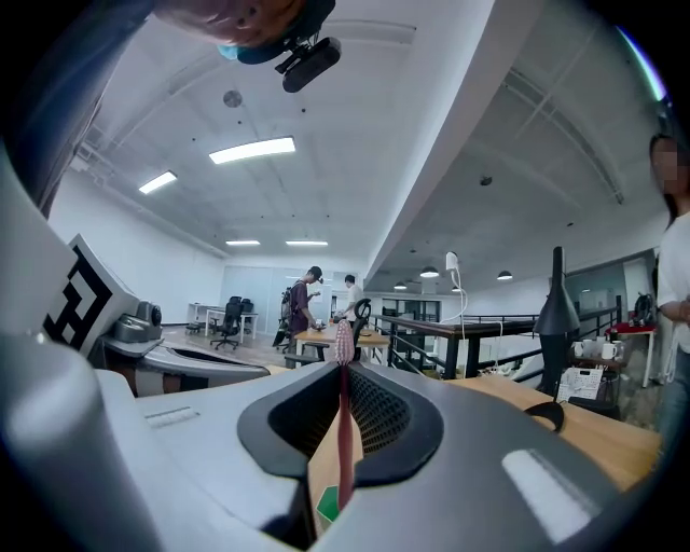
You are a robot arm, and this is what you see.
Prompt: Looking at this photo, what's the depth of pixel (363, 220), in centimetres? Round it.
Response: Its depth is about 403 centimetres.

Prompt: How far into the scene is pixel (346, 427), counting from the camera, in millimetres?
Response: Looks like 93 millimetres.

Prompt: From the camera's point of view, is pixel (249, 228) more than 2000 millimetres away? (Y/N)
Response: Y

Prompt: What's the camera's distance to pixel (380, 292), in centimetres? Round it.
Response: Roughly 560 centimetres.

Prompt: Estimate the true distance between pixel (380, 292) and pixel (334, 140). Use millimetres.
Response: About 4629 millimetres apart.

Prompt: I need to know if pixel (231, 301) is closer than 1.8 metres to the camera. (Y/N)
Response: N

